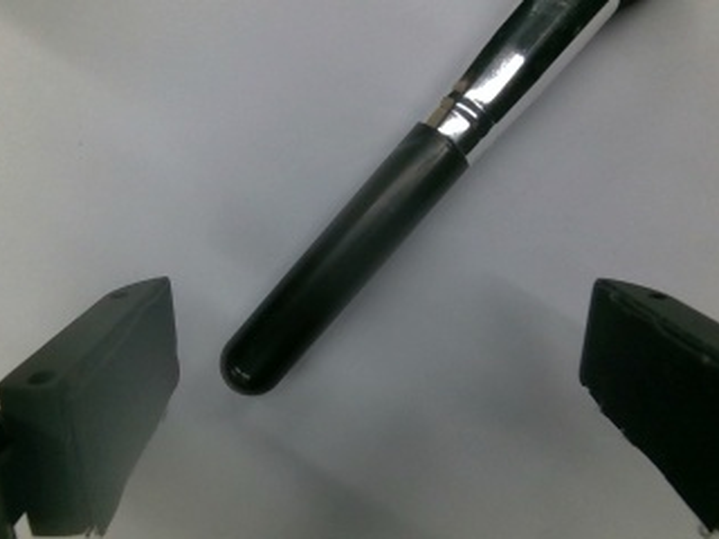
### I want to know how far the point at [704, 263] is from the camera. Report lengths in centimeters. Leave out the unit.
12.9

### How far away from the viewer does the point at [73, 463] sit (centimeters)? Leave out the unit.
5.9

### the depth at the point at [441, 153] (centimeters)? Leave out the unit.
11.4

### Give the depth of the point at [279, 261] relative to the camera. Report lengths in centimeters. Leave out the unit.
13.2

